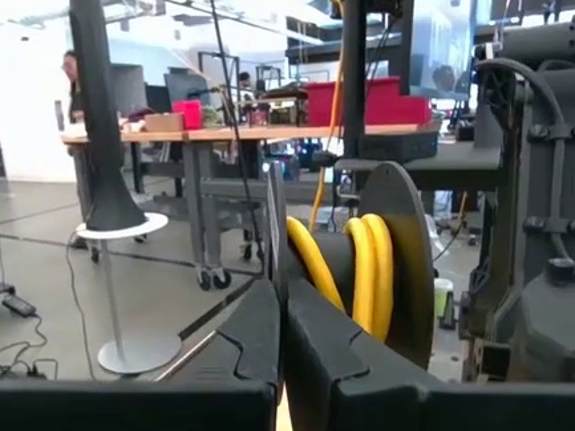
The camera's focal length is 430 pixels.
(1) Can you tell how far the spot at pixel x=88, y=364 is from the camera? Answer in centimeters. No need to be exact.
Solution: 188
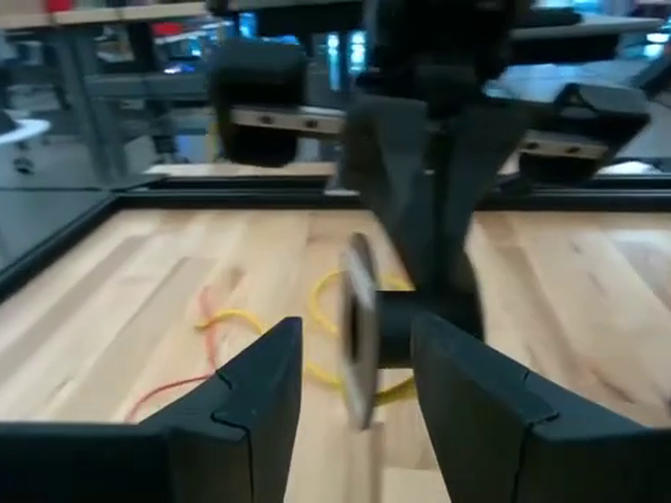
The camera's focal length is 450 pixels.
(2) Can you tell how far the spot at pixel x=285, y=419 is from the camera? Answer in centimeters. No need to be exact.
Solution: 8
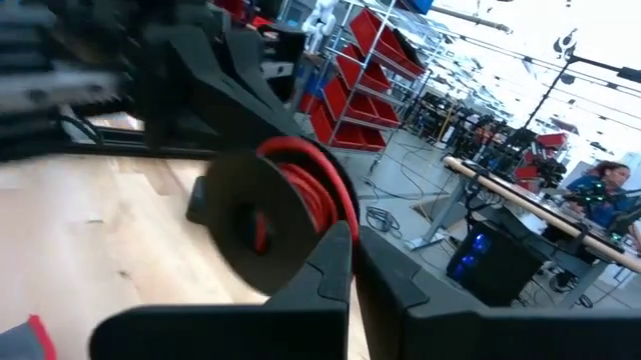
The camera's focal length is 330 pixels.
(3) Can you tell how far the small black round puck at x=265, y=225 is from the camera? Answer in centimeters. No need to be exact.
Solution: 13
